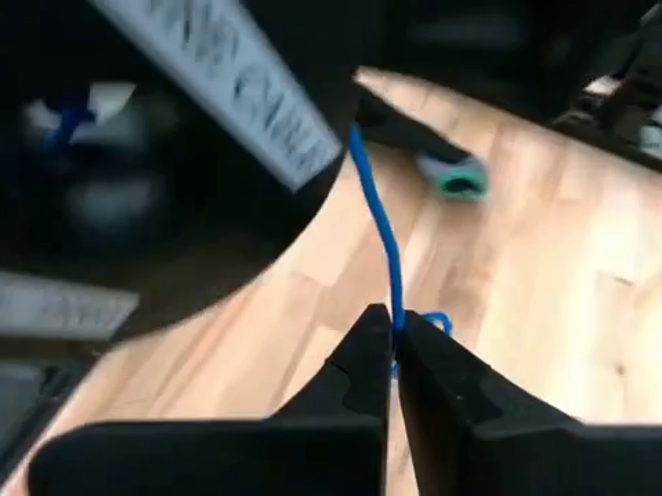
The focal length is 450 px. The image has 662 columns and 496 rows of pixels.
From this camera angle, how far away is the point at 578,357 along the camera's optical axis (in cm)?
38.5

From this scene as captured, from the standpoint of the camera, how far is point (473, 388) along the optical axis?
6.6 centimetres

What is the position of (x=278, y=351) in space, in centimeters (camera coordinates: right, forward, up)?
(-4.2, 36.3, -8.4)

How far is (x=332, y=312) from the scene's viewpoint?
385mm

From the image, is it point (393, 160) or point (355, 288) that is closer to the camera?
point (355, 288)

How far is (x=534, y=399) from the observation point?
0.062 metres

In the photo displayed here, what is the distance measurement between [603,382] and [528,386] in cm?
7.1

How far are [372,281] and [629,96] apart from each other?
0.353 metres

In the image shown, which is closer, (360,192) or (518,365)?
(518,365)

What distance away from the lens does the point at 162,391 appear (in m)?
0.340

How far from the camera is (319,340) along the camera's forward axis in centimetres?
37.2

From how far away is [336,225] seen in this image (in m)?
0.429

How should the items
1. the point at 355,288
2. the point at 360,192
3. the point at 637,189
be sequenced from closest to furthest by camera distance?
1. the point at 355,288
2. the point at 360,192
3. the point at 637,189

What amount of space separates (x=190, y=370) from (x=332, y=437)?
343 mm

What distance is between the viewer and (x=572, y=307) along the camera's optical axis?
0.409m

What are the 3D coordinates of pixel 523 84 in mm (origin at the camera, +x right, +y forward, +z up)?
(39, 89, 33)

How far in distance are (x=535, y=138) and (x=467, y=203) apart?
5.59 inches
